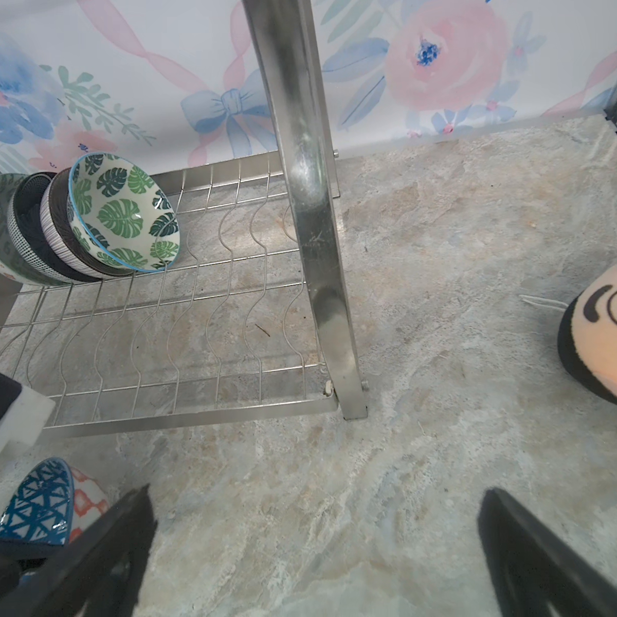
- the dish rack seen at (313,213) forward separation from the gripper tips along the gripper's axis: 10.3 centimeters
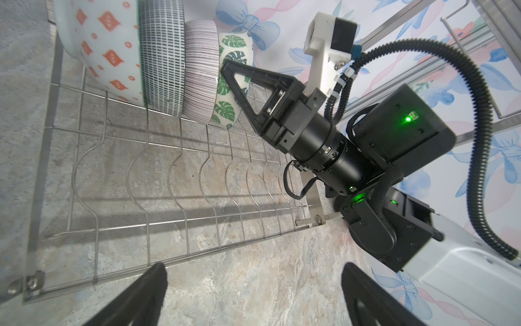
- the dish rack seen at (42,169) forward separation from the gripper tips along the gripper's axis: 9.4 centimeters
